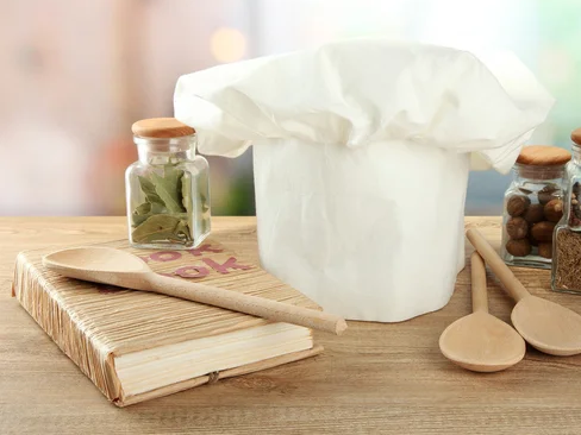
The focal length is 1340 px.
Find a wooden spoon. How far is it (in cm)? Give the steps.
Pixel: (186, 290)
Endpoints: (48, 254), (345, 328)
Apparent size = sqrt((345 - 48)**2 + (328 - 254)**2) = 306 px
Physical size ~ 23.0 cm
Distance = focal length * physical size / apparent size = 1340 * 23.0 / 306 = 100.7 cm
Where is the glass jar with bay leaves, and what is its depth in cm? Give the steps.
Pixel: (167, 187)
Endpoints: (163, 118), (170, 247)
Apparent size = sqrt((170 - 163)**2 + (247 - 118)**2) = 129 px
Physical size ~ 11.1 cm
Distance = focal length * physical size / apparent size = 1340 * 11.1 / 129 = 115.3 cm
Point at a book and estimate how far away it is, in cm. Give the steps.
Pixel: (162, 322)
Endpoints: (29, 313), (310, 332)
Apparent size = sqrt((310 - 29)**2 + (332 - 313)**2) = 282 px
Physical size ~ 20.2 cm
Distance = focal length * physical size / apparent size = 1340 * 20.2 / 282 = 96.0 cm
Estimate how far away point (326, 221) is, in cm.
103.6
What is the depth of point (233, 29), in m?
1.417
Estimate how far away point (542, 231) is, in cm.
116.9
